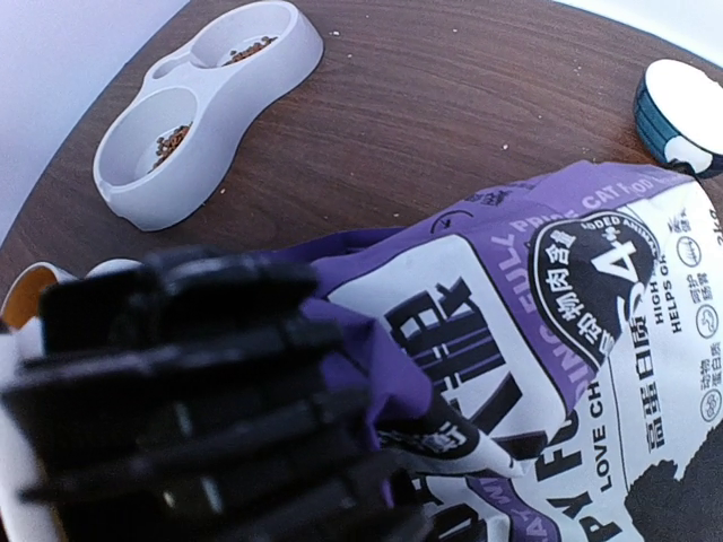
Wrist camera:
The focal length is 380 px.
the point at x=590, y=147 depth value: 28.6 cm
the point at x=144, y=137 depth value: 35.7 cm
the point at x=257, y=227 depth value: 30.7 cm
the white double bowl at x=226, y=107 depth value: 32.2 cm
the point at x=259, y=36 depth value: 40.1 cm
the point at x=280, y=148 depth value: 33.6 cm
